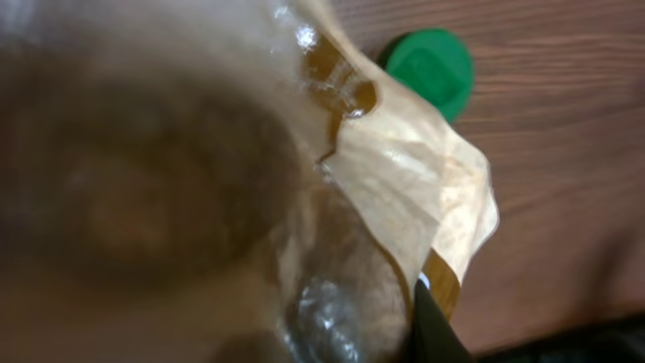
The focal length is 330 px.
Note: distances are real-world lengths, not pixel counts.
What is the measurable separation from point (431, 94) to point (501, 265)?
10.34 inches

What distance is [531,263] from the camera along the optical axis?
0.390 metres

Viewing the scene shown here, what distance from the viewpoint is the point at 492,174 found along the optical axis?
0.341m

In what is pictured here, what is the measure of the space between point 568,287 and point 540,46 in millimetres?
304

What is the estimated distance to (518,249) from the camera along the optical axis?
379mm

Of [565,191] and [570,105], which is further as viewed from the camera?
[565,191]

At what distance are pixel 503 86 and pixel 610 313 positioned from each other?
37.3 centimetres

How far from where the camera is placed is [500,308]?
0.401m

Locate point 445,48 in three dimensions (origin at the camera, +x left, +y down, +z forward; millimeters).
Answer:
(-78, -85, 207)

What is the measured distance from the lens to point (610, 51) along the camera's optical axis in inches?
12.96

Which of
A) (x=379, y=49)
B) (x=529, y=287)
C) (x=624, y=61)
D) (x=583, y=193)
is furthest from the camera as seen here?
(x=529, y=287)

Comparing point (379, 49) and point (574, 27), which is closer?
point (379, 49)

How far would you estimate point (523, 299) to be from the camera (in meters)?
0.405

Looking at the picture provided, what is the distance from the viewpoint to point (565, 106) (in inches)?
13.26

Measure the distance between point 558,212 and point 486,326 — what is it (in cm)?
16.3

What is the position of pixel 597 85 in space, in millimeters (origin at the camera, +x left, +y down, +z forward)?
(-285, -102, 337)

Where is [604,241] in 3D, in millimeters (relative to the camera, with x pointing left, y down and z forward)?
(-351, 73, 405)

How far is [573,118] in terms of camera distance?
1.126 ft

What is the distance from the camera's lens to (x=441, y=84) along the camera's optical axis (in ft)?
0.709

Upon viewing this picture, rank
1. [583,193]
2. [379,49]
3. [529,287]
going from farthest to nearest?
[529,287] → [583,193] → [379,49]

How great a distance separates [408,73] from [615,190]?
0.349m

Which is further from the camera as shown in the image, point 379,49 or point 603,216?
point 603,216

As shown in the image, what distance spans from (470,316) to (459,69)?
0.310 m
